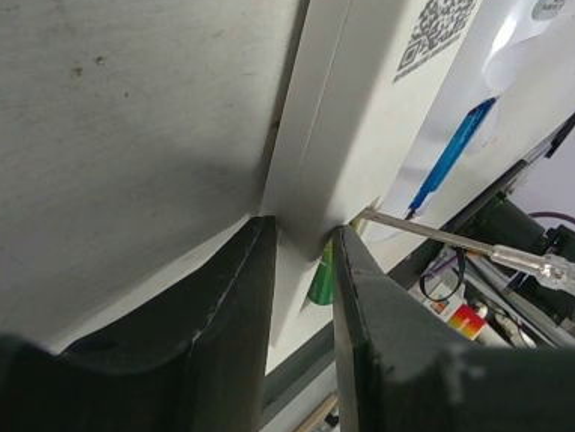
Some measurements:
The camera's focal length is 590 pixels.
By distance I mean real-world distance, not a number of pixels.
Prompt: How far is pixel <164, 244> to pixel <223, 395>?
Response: approx. 2.2 in

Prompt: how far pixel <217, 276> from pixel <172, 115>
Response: approx. 1.1 in

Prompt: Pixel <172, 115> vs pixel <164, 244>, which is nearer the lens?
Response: pixel <172, 115>

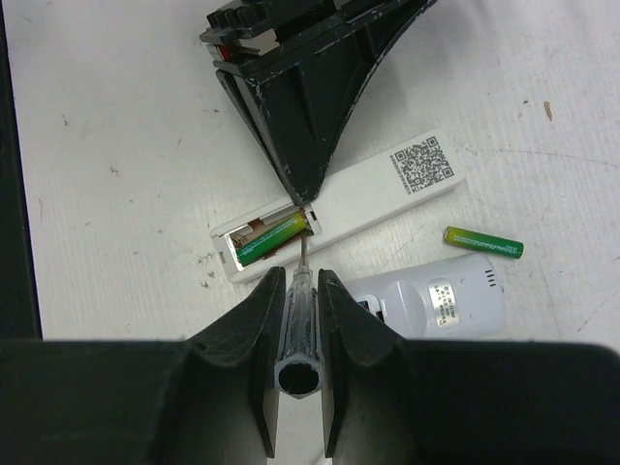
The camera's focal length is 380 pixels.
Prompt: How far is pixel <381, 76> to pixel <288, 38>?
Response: approx. 4.2 in

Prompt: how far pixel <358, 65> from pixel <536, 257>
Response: approx. 5.9 in

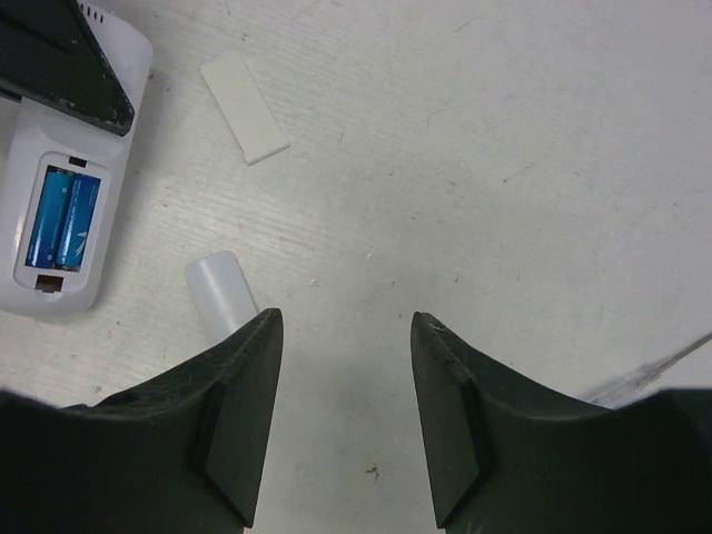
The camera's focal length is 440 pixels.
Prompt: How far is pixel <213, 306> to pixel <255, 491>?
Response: approx. 5.3 in

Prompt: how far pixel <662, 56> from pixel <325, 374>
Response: approx. 12.0 in

